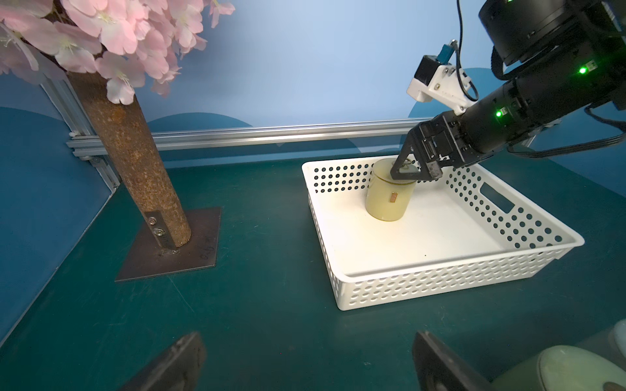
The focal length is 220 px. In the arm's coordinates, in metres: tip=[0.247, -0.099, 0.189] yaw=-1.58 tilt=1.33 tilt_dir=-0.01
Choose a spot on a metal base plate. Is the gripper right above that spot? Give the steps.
Metal base plate: at (148, 261)
Spot straight below the gripper: below the image
Offset right in the image ≈ -0.243 m
Offset up in the image ≈ 0.170 m
Image right, in the arm's axes = (cos(yaw), sin(yaw)) = (cos(-1.58), sin(-1.58)) = (-0.009, -1.000)
Image up, in the arm's axes = (-sin(yaw), cos(yaw)) = (1.000, -0.009)
Move = offset right × image right + offset up × image up = -0.243 × (-0.009, -1.000) + 0.170 × (1.000, -0.009) = (0.172, 0.241) m
Target = tip + move = (0.247, -0.099) + (0.172, 0.241) = (0.419, 0.142) m
Distance to move = √(0.172² + 0.241²) = 0.296 m
Lined up (within 0.02 m)? 0.296 ≥ 0.02, so no
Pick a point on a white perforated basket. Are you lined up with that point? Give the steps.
White perforated basket: at (457, 243)
Spot straight below the gripper: below the image
Offset right in the image ≈ 0.254 m
Offset up in the image ≈ 0.208 m
Image right, in the arm's axes = (cos(yaw), sin(yaw)) = (cos(-1.58), sin(-1.58)) = (-0.009, -1.000)
Image up, in the arm's axes = (-sin(yaw), cos(yaw)) = (1.000, -0.009)
Move = offset right × image right + offset up × image up = 0.254 × (-0.009, -1.000) + 0.208 × (1.000, -0.009) = (0.206, -0.256) m
Target = tip + move = (0.247, -0.099) + (0.206, -0.256) = (0.453, -0.355) m
Distance to move = √(0.206² + (-0.256)²) = 0.329 m
Lined up (within 0.02 m)? 0.329 ≥ 0.02, so no
